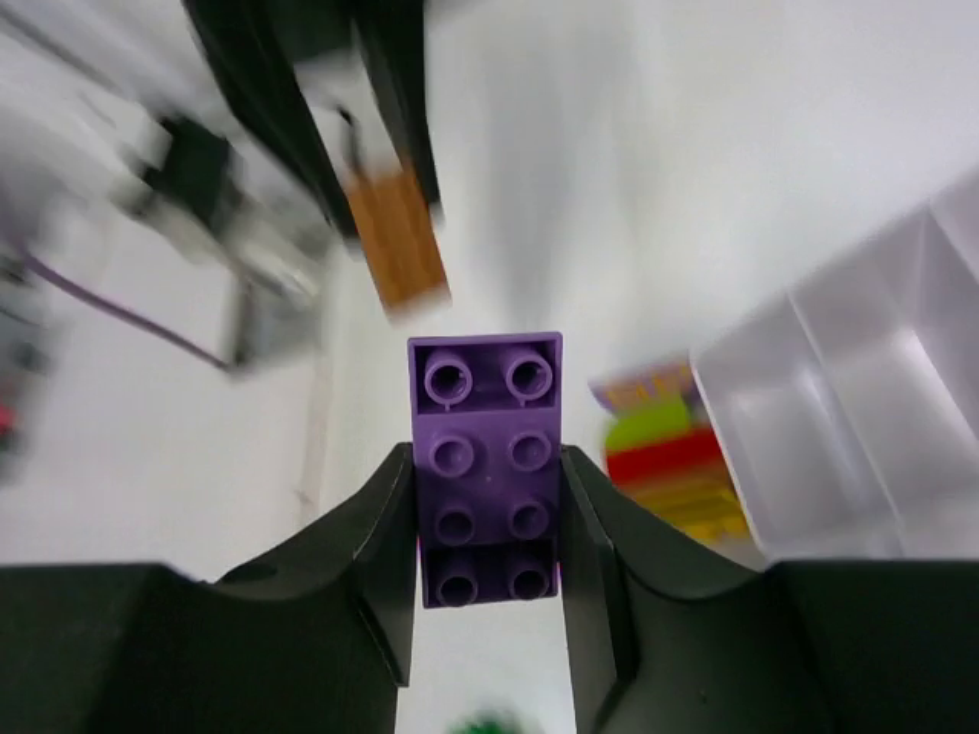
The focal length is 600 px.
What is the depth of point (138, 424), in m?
0.570
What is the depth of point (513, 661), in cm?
33.0
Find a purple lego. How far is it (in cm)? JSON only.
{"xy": [484, 390], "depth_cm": 12.6}
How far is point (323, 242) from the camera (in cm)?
52.6
